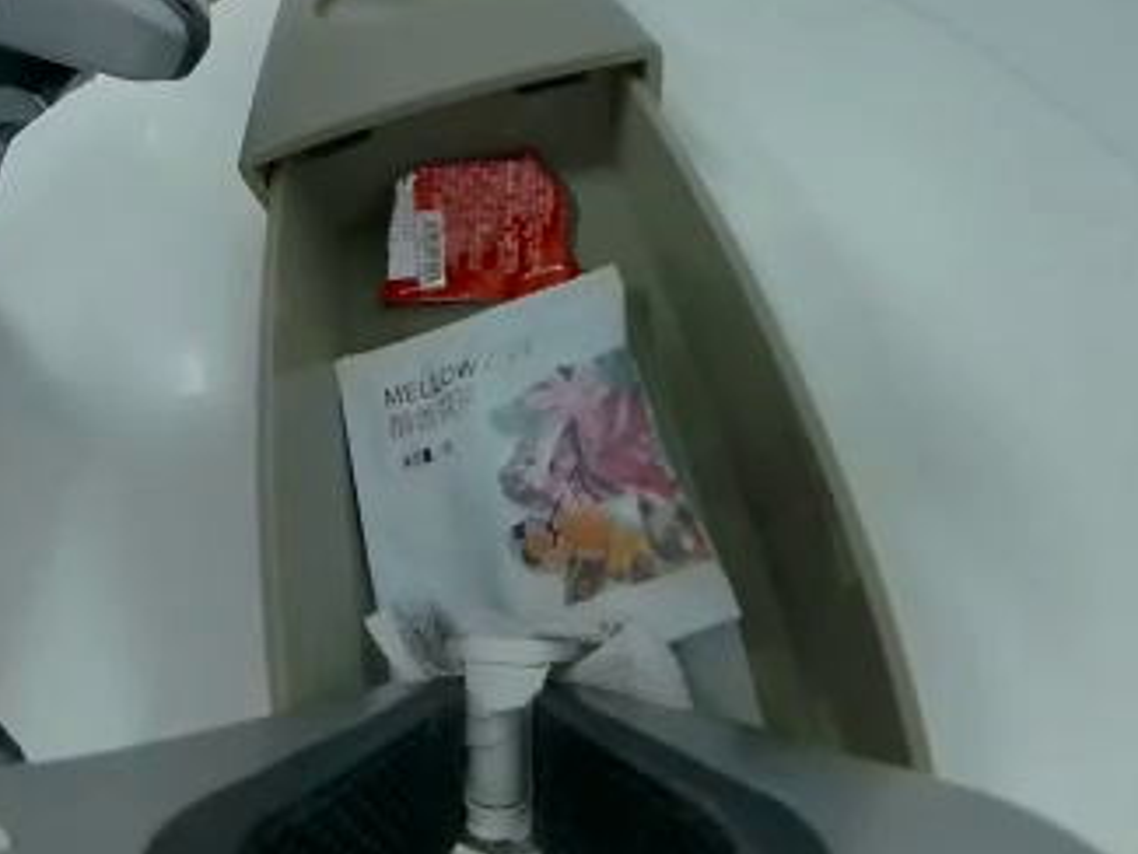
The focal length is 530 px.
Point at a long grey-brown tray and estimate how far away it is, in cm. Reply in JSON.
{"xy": [456, 68], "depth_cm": 12.5}
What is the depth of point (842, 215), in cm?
16.9
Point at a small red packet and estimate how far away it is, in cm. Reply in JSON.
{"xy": [474, 229], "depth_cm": 16.2}
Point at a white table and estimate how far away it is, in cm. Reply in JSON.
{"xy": [106, 488], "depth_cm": 17.8}
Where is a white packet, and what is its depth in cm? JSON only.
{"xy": [540, 463], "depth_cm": 12.8}
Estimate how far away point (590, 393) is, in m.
0.130
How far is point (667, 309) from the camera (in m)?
0.152
